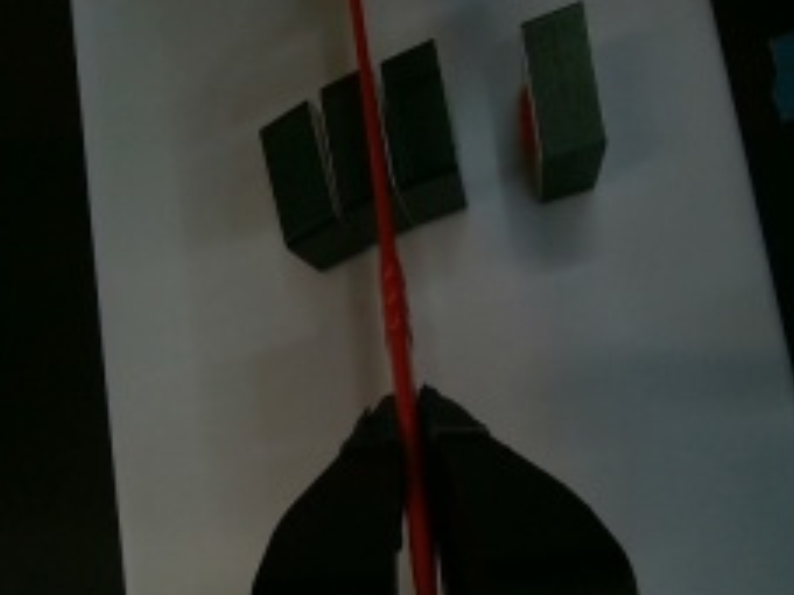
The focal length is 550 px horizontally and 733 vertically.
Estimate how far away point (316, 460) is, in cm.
22.6
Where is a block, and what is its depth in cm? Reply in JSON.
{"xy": [564, 96], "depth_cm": 17.5}
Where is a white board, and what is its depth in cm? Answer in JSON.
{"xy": [624, 337], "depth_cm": 20.1}
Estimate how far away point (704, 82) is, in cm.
19.9
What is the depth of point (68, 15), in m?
0.268
